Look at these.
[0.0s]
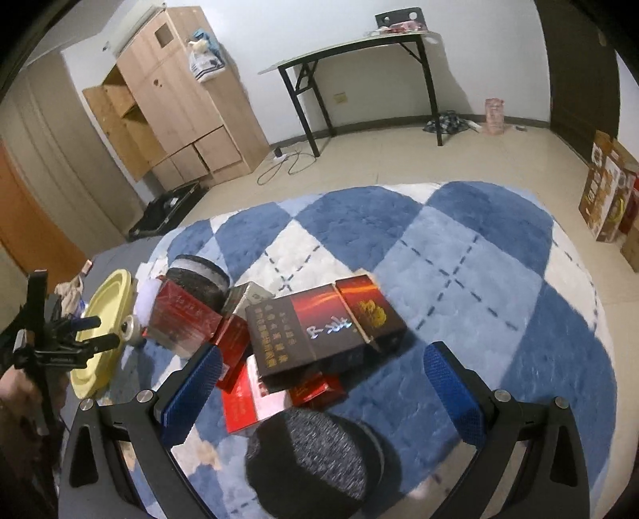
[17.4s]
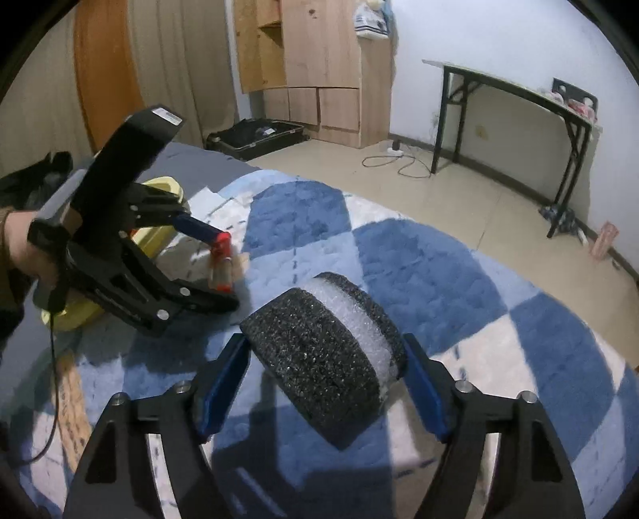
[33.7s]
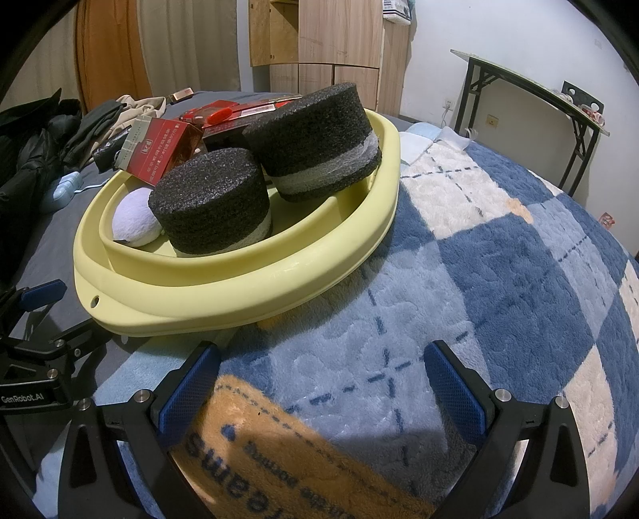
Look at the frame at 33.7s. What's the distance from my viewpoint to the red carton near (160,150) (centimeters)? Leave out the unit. 14.3
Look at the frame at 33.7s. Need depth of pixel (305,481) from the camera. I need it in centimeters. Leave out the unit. 8.0
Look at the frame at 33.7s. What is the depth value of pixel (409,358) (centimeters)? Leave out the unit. 11.2
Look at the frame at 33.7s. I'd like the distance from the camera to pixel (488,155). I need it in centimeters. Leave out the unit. 22.4
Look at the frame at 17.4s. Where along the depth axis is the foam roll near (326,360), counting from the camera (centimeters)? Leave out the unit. 9.4
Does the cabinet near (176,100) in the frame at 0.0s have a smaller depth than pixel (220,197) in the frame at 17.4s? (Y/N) N.
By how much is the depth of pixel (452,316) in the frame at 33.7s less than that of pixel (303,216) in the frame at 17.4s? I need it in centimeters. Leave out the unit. 12.1
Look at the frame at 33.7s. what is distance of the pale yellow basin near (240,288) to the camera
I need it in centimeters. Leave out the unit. 8.9
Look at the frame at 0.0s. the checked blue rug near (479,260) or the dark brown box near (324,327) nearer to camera dark brown box
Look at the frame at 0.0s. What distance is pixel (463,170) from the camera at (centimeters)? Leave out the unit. 109.2
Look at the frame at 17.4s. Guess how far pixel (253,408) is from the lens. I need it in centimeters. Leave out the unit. 13.0
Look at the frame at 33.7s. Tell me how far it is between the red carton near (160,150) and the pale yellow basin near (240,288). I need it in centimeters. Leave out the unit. 14.9
